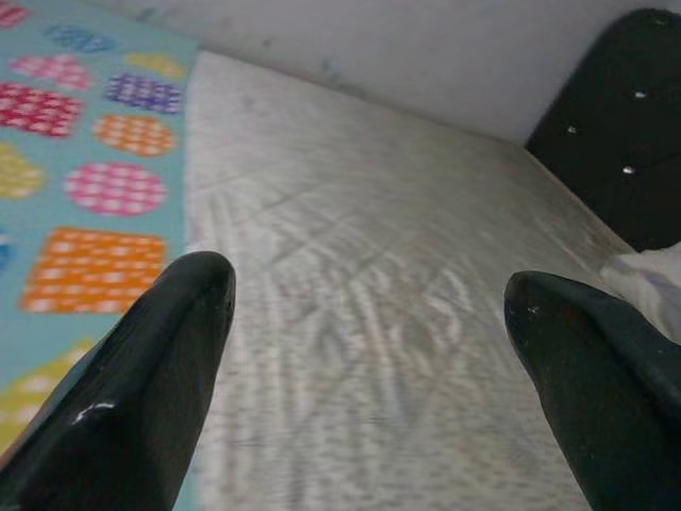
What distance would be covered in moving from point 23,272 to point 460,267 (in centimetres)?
66.2

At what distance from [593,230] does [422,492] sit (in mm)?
1099

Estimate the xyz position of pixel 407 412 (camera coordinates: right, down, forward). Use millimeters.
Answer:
(75, 190, 518)

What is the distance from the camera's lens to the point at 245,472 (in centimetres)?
40.2

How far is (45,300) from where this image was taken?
0.458 m

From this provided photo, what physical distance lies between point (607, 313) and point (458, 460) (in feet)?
1.582

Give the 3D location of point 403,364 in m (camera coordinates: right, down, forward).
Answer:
(0.079, 0.147, 0.575)

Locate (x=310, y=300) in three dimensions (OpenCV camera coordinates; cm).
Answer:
(-4.8, 6.5, 60.3)

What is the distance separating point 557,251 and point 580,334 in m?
1.086

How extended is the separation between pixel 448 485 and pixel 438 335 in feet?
0.730

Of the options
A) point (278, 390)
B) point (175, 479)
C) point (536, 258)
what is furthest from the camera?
point (536, 258)

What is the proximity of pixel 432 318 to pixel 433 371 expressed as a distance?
103 mm

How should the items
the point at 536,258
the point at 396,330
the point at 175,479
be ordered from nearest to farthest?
the point at 175,479, the point at 396,330, the point at 536,258

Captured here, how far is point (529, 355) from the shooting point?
0.092 m

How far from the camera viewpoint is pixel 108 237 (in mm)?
556

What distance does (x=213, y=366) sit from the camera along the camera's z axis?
9.1cm

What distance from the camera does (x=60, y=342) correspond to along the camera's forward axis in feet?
1.406

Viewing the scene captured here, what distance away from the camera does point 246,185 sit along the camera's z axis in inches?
29.96

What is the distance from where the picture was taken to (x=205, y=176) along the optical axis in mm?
739

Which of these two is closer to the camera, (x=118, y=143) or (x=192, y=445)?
(x=192, y=445)

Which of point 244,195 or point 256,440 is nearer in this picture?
point 256,440

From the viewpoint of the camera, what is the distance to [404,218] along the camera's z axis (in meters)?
0.879
